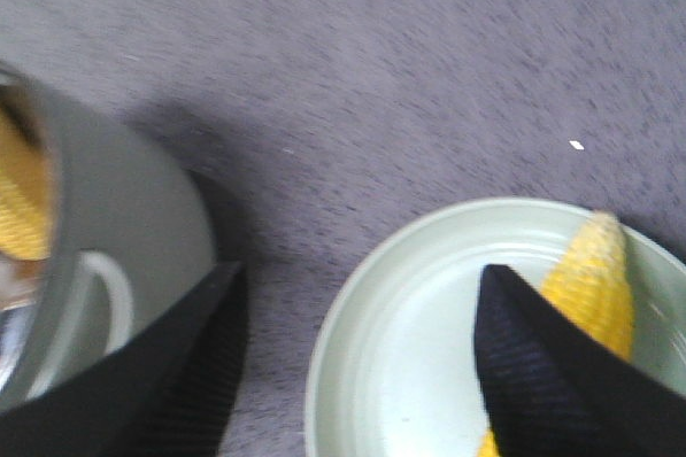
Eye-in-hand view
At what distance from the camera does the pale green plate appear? Approximately 11.5 inches.
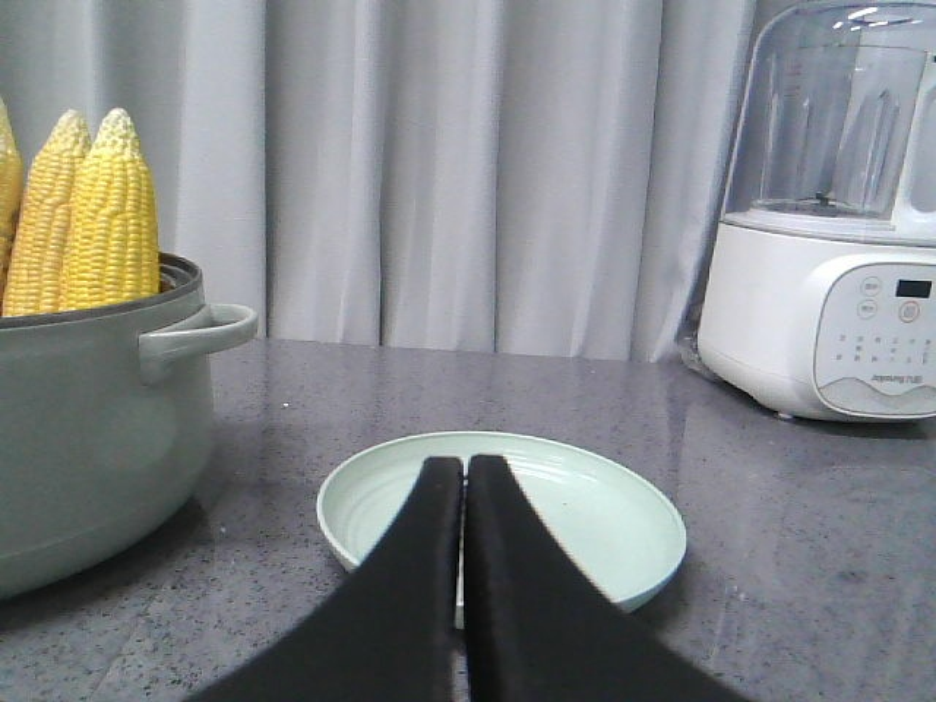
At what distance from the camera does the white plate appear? Approximately 16.0 inches.
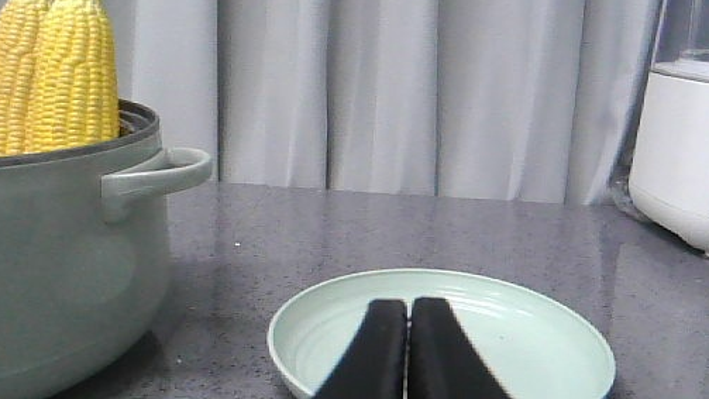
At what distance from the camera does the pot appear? Approximately 13.0 inches.
